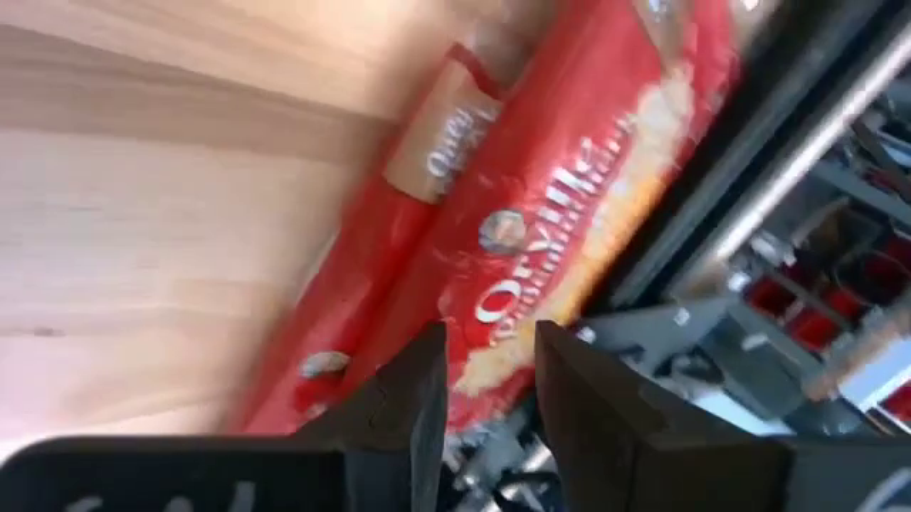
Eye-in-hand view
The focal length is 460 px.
How far is the red popcorn bag seen at <612, 105> from my fingertips?
A) 0.066 meters
B) 0.098 meters
C) 0.030 meters
D) 0.045 meters
A
